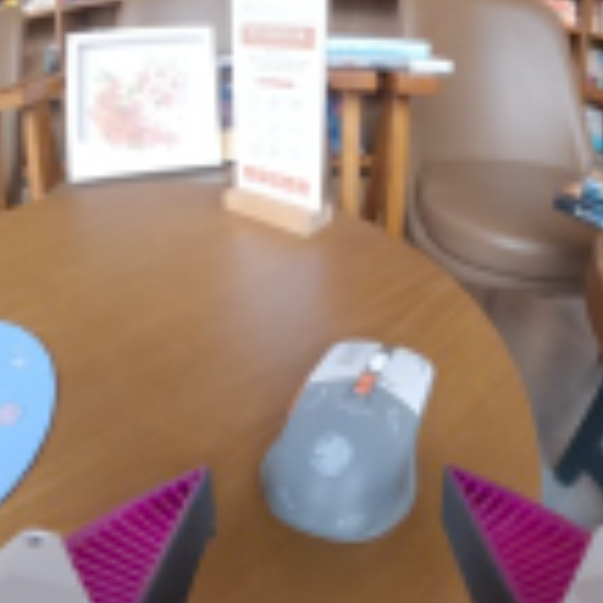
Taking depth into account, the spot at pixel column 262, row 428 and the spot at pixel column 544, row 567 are 18 centimeters apart.
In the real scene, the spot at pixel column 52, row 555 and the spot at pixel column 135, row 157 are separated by 83 centimeters, point to point.
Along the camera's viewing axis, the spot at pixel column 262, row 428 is 25 centimeters out.
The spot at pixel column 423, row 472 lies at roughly 23 centimeters from the camera.
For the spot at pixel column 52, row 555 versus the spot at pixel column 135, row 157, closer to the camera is the spot at pixel column 52, row 555.
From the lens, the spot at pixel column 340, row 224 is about 45 centimeters away.
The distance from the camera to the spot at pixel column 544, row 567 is 9 centimeters.
